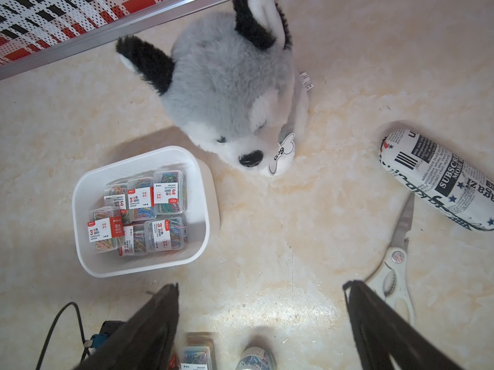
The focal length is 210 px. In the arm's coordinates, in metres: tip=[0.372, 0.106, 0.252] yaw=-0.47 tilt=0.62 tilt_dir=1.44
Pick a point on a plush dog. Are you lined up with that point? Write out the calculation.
Plush dog: at (227, 84)
Where the gripper would land if lowered straight down: (298, 235)
Error right in the image ~ -0.031 m
Error up in the image ~ 0.116 m
Image right, in the arm's axes = (cos(yaw), sin(yaw)) = (cos(-0.47), sin(-0.47)) = (0.892, -0.453)
Image up, in the arm's axes = (-sin(yaw), cos(yaw)) = (0.453, 0.892)
Move = error right * image right + error up * image up = -0.031 * (0.892, -0.453) + 0.116 * (0.453, 0.892) = (0.025, 0.118) m
Goal = tip + move = (0.372, 0.106) + (0.025, 0.118) = (0.397, 0.224) m
Distance to move = sqrt(0.025**2 + 0.118**2) = 0.121 m
Lined up (within 0.02 m)? 0.121 >= 0.02, so no
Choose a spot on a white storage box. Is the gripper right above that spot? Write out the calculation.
White storage box: at (103, 265)
Where the gripper would land if lowered straight down: (298, 235)
Error right in the image ~ -0.325 m
Error up in the image ~ -0.054 m
Image right, in the arm's axes = (cos(yaw), sin(yaw)) = (cos(-0.47), sin(-0.47)) = (0.892, -0.453)
Image up, in the arm's axes = (-sin(yaw), cos(yaw)) = (0.453, 0.892)
Move = error right * image right + error up * image up = -0.325 * (0.892, -0.453) + (-0.054) * (0.453, 0.892) = (-0.314, 0.099) m
Goal = tip + move = (0.372, 0.106) + (-0.314, 0.099) = (0.058, 0.205) m
Distance to move = sqrt((-0.314)**2 + 0.099**2) = 0.329 m
Lined up (within 0.02 m)? 0.329 >= 0.02, so no
